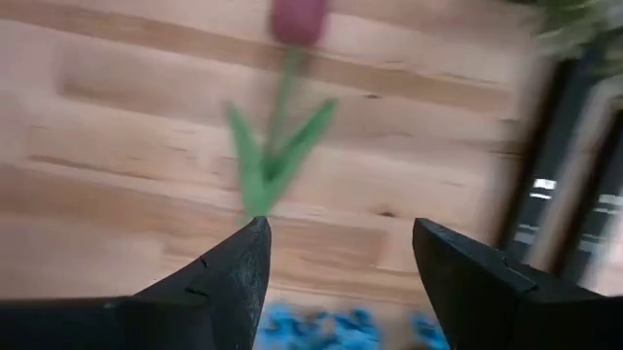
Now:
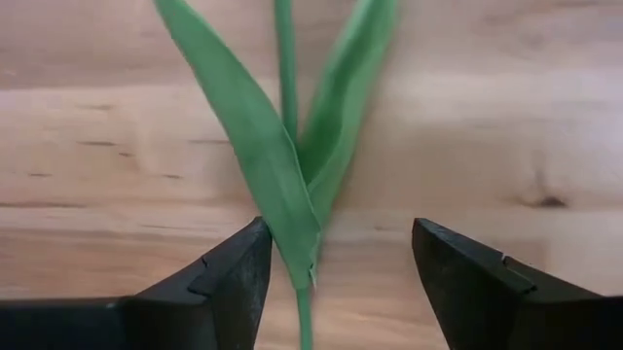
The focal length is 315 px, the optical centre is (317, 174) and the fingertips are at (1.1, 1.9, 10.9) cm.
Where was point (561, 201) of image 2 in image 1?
[392, 214]
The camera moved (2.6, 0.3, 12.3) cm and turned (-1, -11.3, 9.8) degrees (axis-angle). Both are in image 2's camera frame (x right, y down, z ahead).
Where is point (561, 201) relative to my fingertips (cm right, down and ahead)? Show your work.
Same point in image 1: (392, 214)
Lens distortion: small
Without the rotation = (392, 214) rotated by (1, 11.3, -9.8) degrees = (467, 191)
Disparity in x = 467 - 561 = -94 px
Pixels from centre = 467 - 317 = 150 px
Depth = (focal length · move right - pixels from centre · move ahead) / disparity = (315 · 2.6 - 150 · 12.3) / (-94) = (819 - 1845) / (-94) = -1026 / (-94) = 10.9 cm
Right of the camera = (x - centre x) · depth / focal length = (561 - 317) · 10.9 / 315 = 8.4 cm
Down from the camera = (y - centre y) · depth / focal length = (201 - 174) · 10.9 / 315 = 0.9 cm
From the fingertips = (right, down, depth) - fingertips = (8.4, 0.9, 10.9) - (1.1, 1.9, 10.9) = (7.3, -1.0, 0.0) cm
Between the fingers? no
